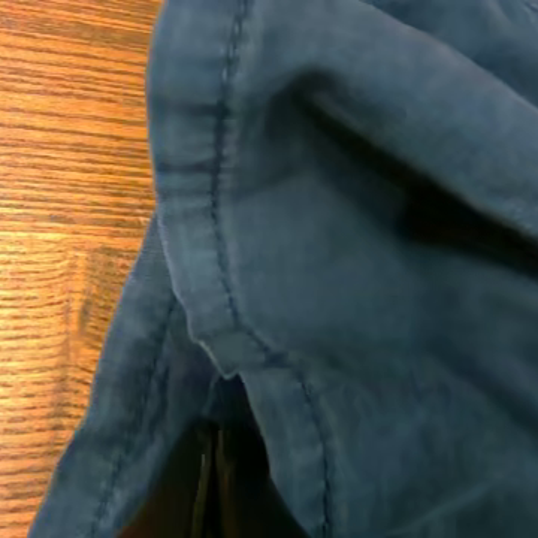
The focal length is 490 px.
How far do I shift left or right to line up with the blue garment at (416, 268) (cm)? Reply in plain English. Something like 5.1 centimetres to the right.
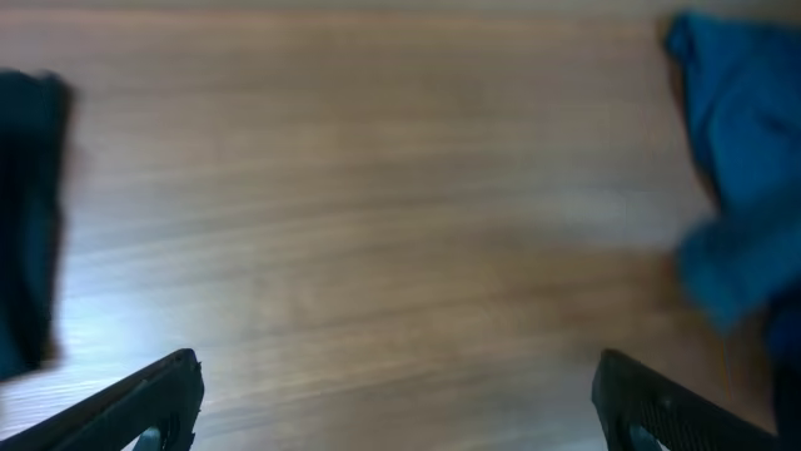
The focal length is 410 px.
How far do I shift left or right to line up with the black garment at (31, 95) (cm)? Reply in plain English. Something like 30.9 centimetres to the left.
